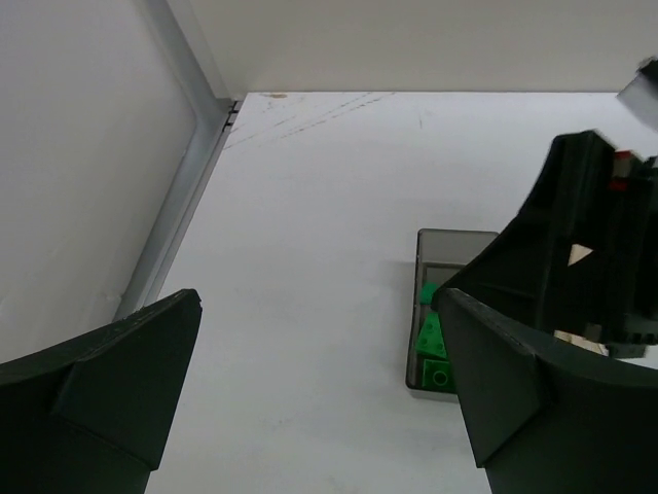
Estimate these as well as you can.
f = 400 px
What's the depth to the spot at x=47, y=472? In centimetres, please. Return JSON. Answer: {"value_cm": 7.4}
The spot at x=66, y=132 and the spot at x=443, y=232: distance? In centimetres, please. Return JSON. Answer: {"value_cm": 44.5}
Can you tell if the spot at x=66, y=132 is closer to the camera than the spot at x=139, y=378? Return JSON. Answer: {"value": false}
Farther one, the spot at x=173, y=29 or the spot at x=93, y=345? Return JSON. Answer: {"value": "spot at x=173, y=29"}
Which one is closer up, the spot at x=443, y=232 or the spot at x=240, y=106? Return JSON. Answer: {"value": "spot at x=443, y=232"}
What's the straight distance from the spot at x=93, y=345 over to the spot at x=139, y=378? In centimetres, please. Return JSON. Answer: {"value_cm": 1.8}
Distance of the spot at x=47, y=472 relative to the spot at x=173, y=29? In centimetres, please. Return JSON. Answer: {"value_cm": 70.5}
